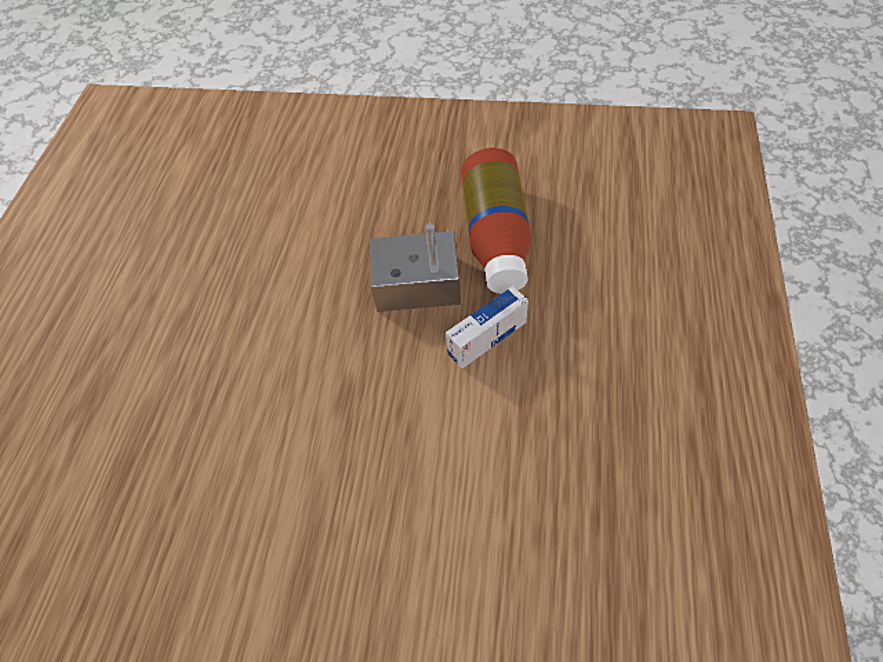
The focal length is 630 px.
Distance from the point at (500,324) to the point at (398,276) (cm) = 8
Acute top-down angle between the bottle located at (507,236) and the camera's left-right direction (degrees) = 86
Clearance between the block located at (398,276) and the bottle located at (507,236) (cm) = 1
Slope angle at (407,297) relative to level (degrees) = 90
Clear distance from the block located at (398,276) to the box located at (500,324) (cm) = 3
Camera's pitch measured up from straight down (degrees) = 32
